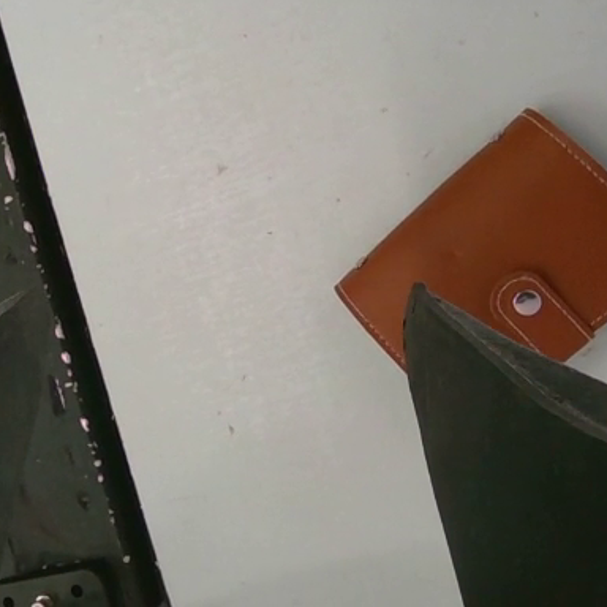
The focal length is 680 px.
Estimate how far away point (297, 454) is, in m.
0.303
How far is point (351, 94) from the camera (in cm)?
29.3
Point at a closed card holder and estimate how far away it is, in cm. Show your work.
Pixel: (512, 244)
Edge pixels: (435, 189), (581, 348)
Apparent size = √((581 - 435)² + (348 - 189)²) = 216 px
Physical size ≈ 7.8 cm
Depth = focal length · physical size / apparent size = 680 · 7.8 / 216 = 24.6 cm
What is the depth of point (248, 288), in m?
0.308
